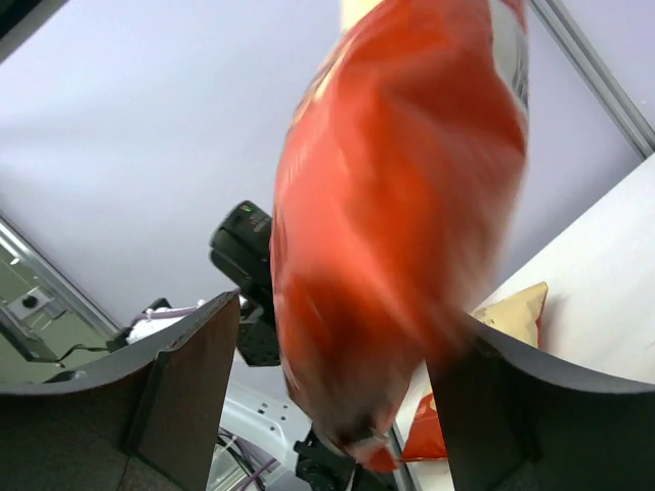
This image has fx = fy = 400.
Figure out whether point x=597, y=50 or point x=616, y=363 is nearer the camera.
point x=616, y=363
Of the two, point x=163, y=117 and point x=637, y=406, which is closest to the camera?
point x=637, y=406
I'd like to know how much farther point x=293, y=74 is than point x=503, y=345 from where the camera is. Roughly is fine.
about 26 in
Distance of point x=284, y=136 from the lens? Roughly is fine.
about 30 in
